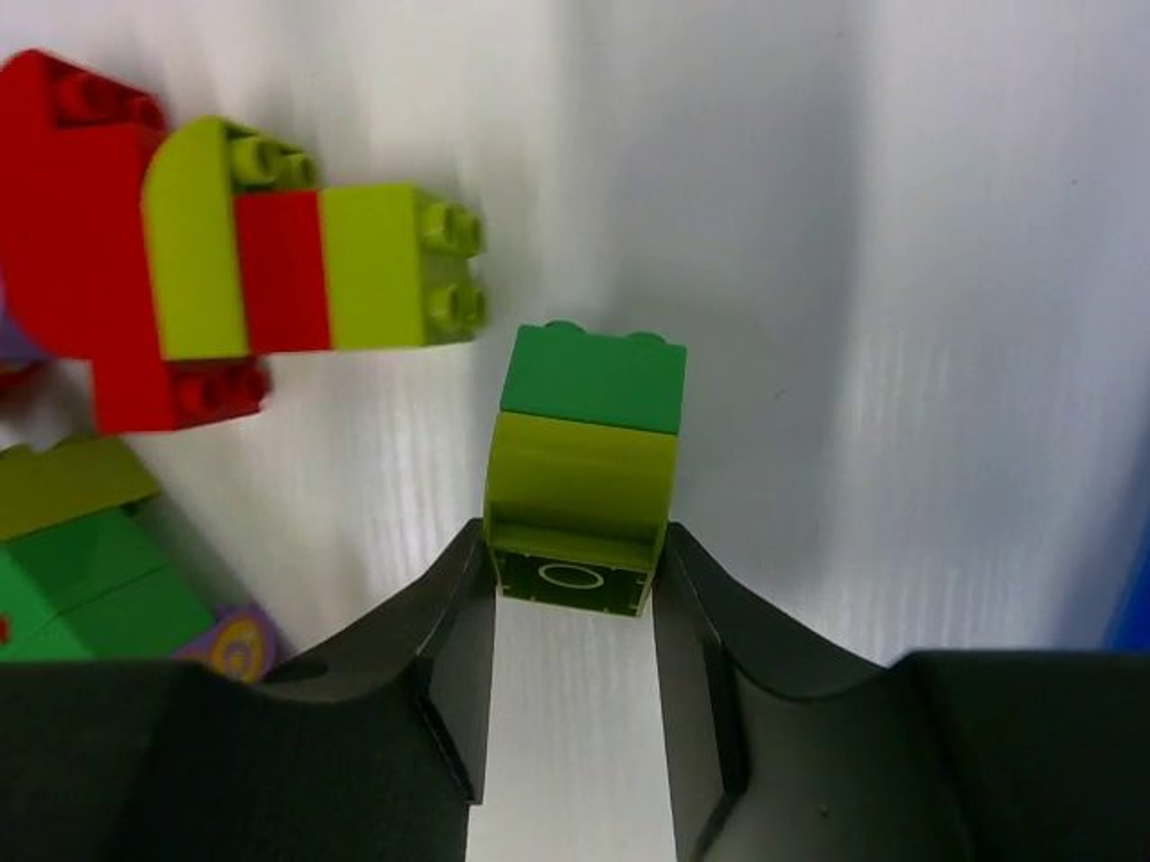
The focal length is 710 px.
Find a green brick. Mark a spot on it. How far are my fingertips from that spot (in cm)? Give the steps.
Where the fingertips would meet: pixel (574, 542), depth ≈ 14.9 cm
Green brick: pixel (572, 376), depth ≈ 12.7 cm
Forward = object depth − fingertip depth = 12.7 − 14.9 = -2.2 cm
Right of the fingertips ≈ 0.0 cm
Down from the fingertips ≈ -3.3 cm
Total distance = √(forward² + right² + down²) = √((-2.2)² + 0.0² + (-3.3)²) = 4.0 cm
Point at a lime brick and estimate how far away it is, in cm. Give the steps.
Pixel: (401, 243)
Edges: (398, 183), (411, 346)
Span in pixels = √((411 − 398)² + (346 − 183)²) = 164 px
Physical span ≈ 3.1 cm
Depth = focal length × physical span ÷ span in pixels = 710 × 3.1 ÷ 164 = 13.4 cm
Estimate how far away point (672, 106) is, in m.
0.15
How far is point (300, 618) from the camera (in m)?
0.19
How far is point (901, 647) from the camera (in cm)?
16.1
